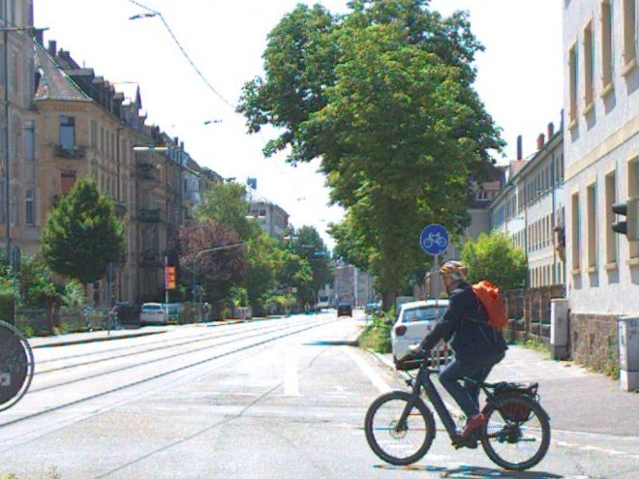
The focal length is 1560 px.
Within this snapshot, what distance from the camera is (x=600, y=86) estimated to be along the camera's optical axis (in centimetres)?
2886

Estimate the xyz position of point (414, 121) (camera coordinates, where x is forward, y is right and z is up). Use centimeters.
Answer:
(5265, 323, 379)

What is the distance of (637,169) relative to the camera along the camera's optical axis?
84.5 ft

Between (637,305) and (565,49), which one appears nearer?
(637,305)

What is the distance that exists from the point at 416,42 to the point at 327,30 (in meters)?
3.67

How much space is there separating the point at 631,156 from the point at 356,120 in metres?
28.2

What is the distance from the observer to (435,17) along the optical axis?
65.0 metres

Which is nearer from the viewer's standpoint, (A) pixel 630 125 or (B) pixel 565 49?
(A) pixel 630 125

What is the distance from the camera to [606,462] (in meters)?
14.9

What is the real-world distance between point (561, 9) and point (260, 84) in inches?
1104

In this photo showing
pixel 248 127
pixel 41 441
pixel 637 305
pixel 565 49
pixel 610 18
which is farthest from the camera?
pixel 248 127

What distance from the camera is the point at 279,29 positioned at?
6327 cm

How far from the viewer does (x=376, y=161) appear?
5239 cm

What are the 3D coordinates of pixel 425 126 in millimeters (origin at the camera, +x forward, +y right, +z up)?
(53088, 3616, 3647)

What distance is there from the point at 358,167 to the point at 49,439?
116 feet

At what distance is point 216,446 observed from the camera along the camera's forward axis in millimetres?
16589

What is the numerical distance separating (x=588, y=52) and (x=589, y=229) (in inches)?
133

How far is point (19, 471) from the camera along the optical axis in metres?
13.9

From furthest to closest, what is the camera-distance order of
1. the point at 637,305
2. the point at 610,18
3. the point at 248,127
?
the point at 248,127
the point at 610,18
the point at 637,305

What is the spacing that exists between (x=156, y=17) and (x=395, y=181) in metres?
27.9

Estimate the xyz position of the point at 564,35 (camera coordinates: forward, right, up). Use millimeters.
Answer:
(34932, 5493, 4361)

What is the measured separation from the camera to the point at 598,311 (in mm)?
29708

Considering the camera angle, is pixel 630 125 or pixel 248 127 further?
pixel 248 127
